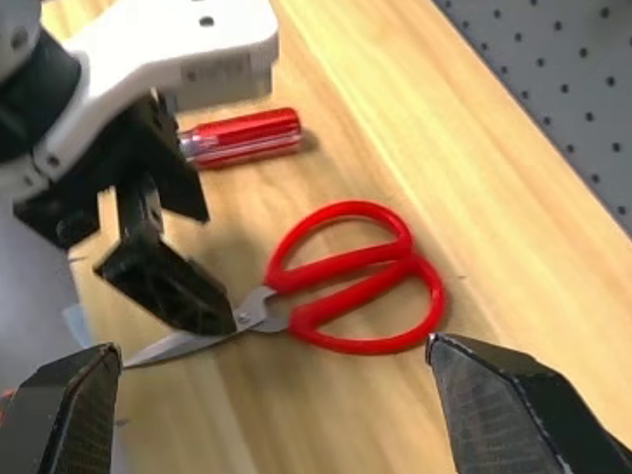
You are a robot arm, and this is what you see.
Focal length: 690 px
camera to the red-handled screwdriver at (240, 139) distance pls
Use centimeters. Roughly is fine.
39

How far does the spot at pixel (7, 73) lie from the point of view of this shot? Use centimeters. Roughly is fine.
22

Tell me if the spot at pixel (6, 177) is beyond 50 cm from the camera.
Nope.

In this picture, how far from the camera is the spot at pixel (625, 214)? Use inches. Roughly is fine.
15

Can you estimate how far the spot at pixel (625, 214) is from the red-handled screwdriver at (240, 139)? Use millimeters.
210

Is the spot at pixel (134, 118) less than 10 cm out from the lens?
Nope.

